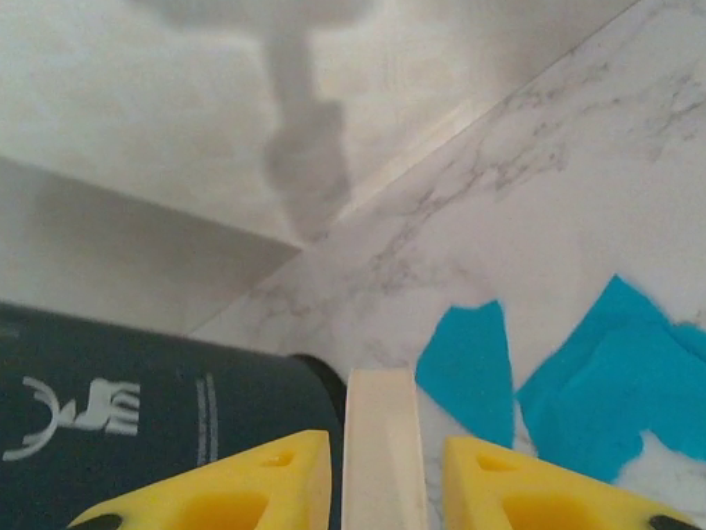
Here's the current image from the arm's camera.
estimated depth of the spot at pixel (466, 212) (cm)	32.0
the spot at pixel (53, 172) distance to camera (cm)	36.8
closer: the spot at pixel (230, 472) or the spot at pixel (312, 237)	spot at pixel (230, 472)
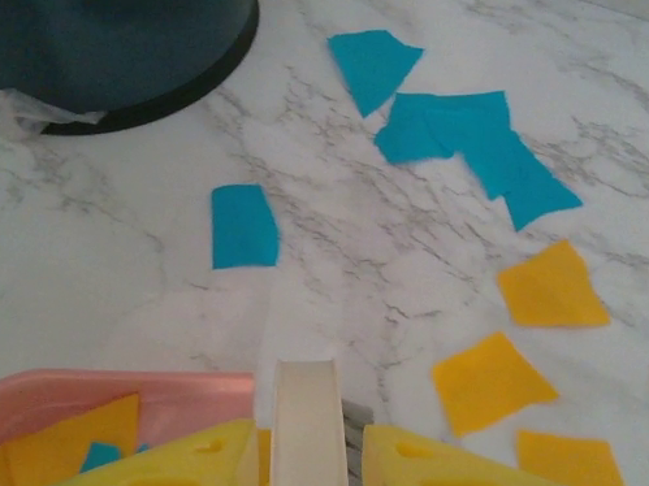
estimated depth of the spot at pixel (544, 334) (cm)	26.9
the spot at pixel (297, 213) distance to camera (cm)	30.5
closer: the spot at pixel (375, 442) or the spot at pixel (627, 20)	spot at pixel (375, 442)
